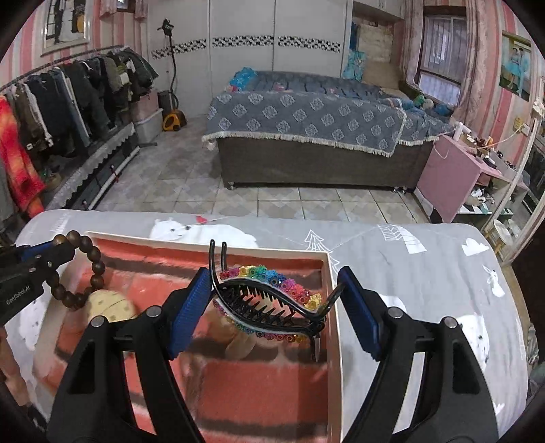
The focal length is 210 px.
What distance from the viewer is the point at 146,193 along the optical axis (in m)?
1.569

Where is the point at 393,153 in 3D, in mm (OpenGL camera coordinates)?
(918, 477, -1349)

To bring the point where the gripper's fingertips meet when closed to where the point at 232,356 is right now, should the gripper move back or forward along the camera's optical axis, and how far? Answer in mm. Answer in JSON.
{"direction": "forward", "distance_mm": 34}

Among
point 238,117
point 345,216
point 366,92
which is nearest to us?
point 238,117

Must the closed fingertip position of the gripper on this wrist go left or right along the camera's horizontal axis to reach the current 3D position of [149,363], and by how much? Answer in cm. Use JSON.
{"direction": "left", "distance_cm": 3.7}

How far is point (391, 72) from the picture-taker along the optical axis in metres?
2.375

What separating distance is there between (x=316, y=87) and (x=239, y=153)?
1.690 metres

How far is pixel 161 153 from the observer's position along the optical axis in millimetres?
2084

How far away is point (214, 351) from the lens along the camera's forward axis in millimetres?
165

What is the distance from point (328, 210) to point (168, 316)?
1.465 meters

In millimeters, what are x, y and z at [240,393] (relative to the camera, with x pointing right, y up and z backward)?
(-28, -156, -136)

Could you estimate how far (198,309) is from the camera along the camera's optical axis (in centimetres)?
8.5

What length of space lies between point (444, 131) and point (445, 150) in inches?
6.96

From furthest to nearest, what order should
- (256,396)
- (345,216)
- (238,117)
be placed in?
1. (345,216)
2. (238,117)
3. (256,396)

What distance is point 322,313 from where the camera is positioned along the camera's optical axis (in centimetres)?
9.3

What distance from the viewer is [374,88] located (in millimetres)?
2380

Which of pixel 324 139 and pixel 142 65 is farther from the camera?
pixel 142 65

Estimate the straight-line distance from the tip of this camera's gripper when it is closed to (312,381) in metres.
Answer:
0.119

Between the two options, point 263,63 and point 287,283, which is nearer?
point 287,283

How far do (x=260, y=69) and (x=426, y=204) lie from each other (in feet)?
9.141

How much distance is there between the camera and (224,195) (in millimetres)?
1549

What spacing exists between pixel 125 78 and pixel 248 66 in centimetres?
184.7

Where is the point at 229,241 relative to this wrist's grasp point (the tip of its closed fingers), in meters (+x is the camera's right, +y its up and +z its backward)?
(-0.055, 0.005, -0.133)

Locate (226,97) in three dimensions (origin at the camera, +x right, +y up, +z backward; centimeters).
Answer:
(-27.3, 70.2, -108.5)

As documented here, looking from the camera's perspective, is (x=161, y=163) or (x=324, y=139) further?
(x=161, y=163)

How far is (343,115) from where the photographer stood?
1.173 metres

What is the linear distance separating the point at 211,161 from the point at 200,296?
2.007 metres
